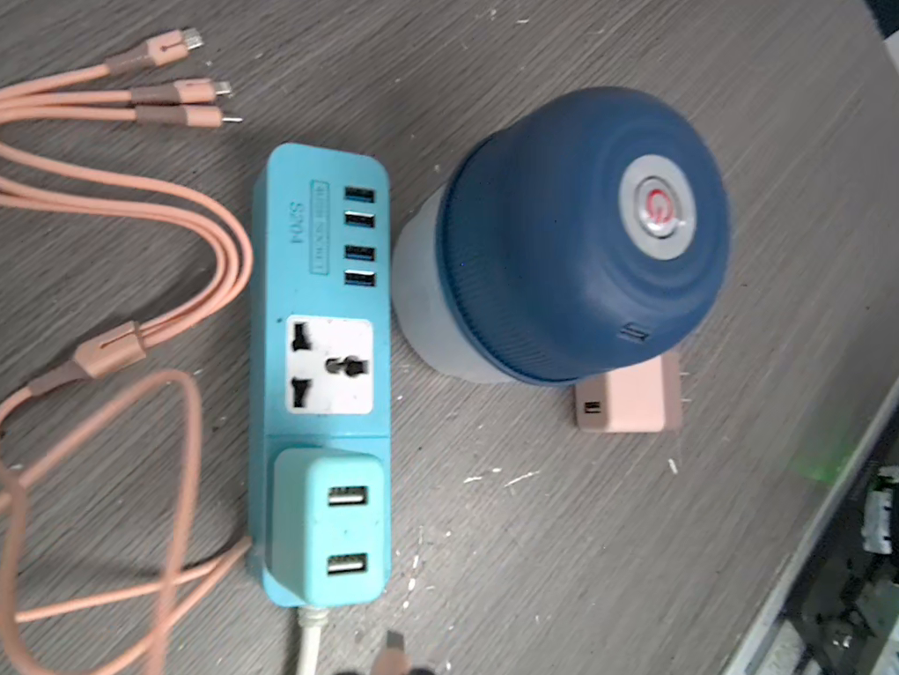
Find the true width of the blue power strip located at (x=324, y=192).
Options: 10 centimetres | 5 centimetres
5 centimetres
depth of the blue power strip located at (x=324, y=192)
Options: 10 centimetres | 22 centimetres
22 centimetres
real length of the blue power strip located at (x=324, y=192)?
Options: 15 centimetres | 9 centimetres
15 centimetres
